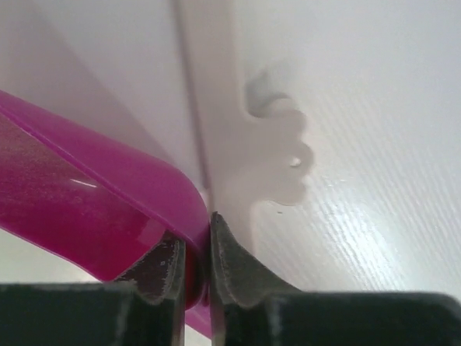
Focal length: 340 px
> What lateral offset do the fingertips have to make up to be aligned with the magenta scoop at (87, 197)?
Left by 44 mm
